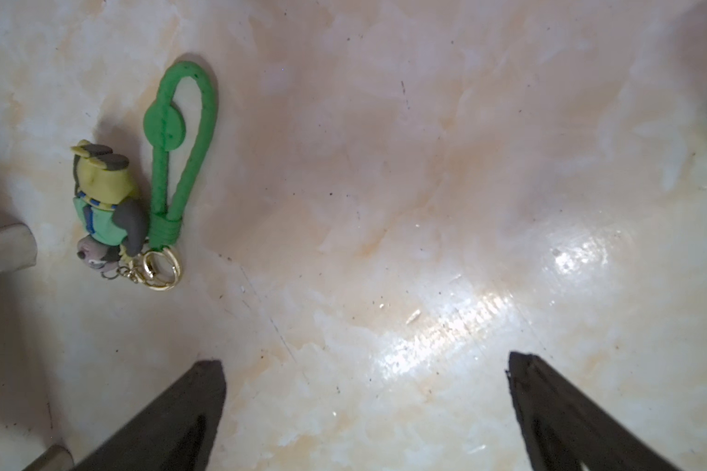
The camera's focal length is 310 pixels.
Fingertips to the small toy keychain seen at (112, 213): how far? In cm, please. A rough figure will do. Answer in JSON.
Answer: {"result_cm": 15}
